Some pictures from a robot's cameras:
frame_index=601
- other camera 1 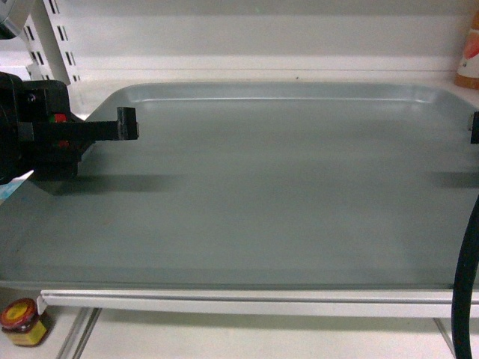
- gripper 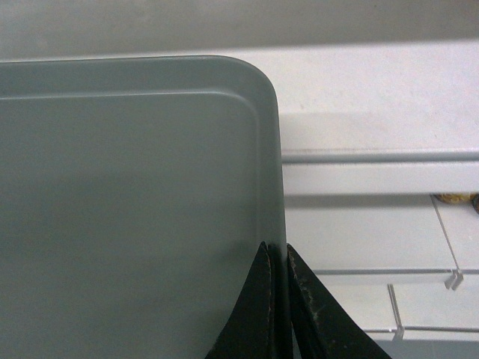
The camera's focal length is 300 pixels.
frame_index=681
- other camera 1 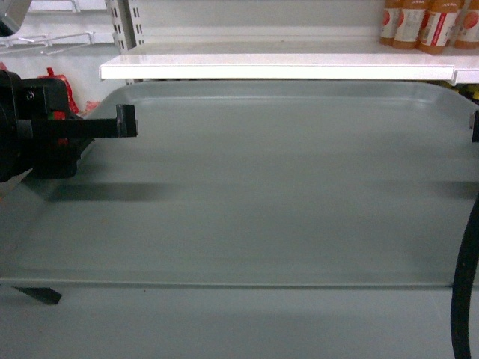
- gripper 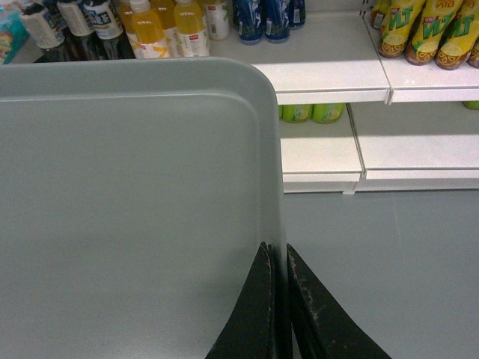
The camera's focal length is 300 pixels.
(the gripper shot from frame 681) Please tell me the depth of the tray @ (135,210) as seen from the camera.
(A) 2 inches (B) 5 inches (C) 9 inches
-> (B)
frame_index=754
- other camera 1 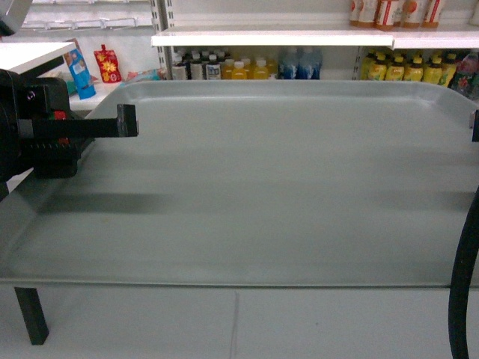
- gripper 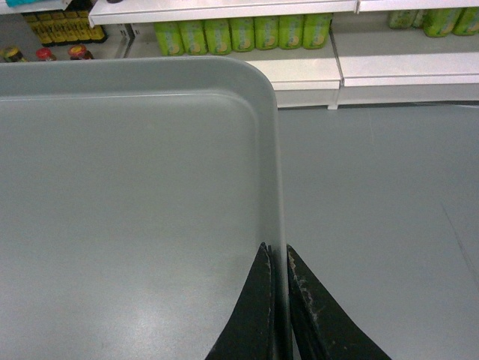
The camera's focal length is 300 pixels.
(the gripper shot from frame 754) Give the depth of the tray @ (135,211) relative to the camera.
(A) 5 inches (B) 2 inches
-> (A)
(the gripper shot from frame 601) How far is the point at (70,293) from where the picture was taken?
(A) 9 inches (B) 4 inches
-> (B)
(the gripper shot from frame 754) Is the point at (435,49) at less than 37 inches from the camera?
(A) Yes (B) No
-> (B)
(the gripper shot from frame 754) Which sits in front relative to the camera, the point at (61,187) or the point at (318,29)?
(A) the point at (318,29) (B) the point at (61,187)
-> (B)
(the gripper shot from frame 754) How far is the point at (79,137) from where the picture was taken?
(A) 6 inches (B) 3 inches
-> (A)
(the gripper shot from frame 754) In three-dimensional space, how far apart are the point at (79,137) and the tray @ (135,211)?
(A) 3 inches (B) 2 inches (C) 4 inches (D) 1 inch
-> (B)
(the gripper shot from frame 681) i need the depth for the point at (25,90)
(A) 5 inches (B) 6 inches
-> (B)
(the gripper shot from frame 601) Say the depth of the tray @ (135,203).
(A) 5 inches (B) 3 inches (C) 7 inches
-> (A)
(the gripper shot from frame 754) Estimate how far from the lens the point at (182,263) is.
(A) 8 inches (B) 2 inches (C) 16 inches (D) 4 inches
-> (D)
